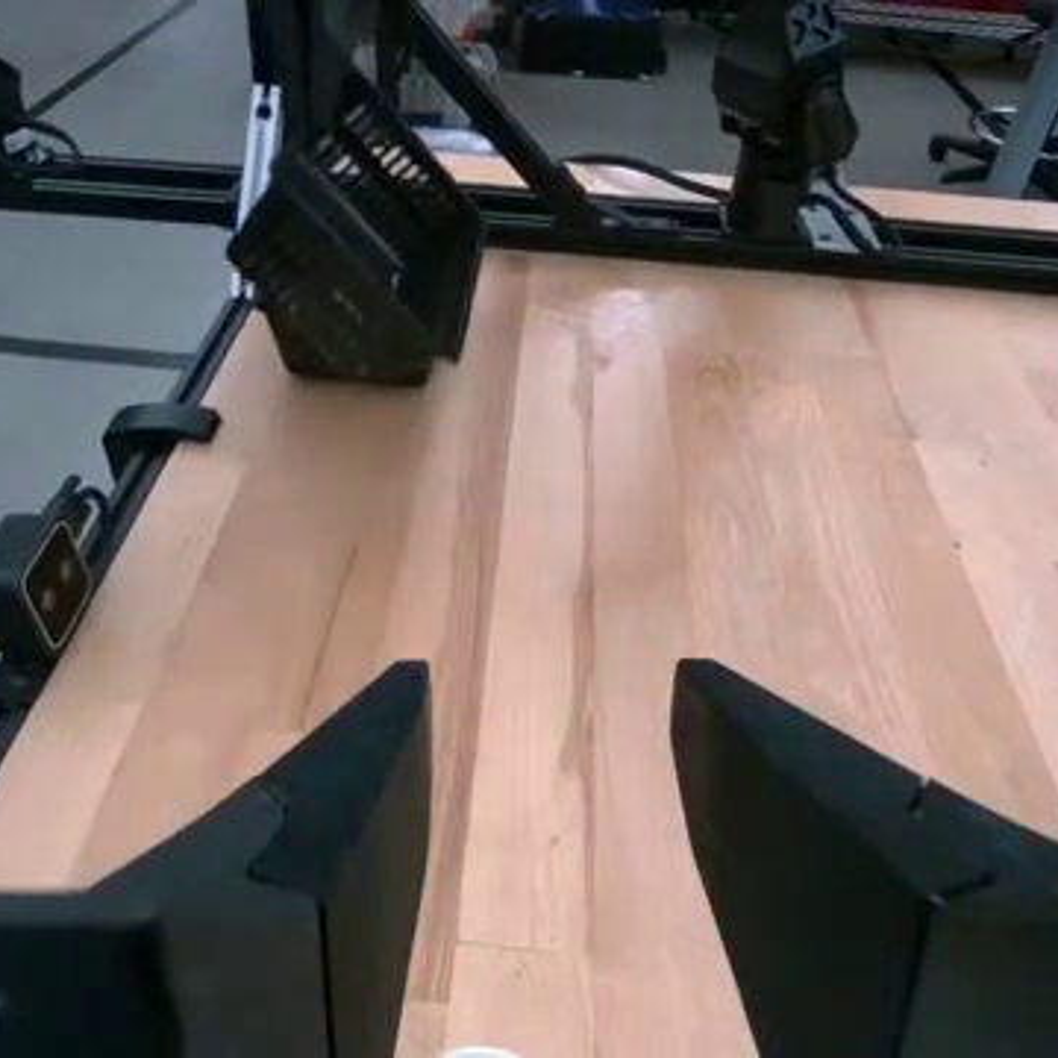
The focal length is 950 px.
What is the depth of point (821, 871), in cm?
7.1
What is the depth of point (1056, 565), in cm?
47.5
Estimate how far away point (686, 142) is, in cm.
314.5
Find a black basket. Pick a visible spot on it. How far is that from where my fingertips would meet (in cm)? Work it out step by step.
Where the fingertips would meet: at (553, 694), depth ≈ 10.9 cm
Black basket: at (354, 251), depth ≈ 50.7 cm
Ahead = object depth - fingertip depth = 50.7 - 10.9 = 39.8 cm
Right of the fingertips ≈ -6.8 cm
Down from the fingertips ≈ -16.9 cm
Total distance = sqrt(ahead^2 + right^2 + down^2) = sqrt(39.8^2 + (-6.8)^2 + (-16.9)^2) = 43.8 cm
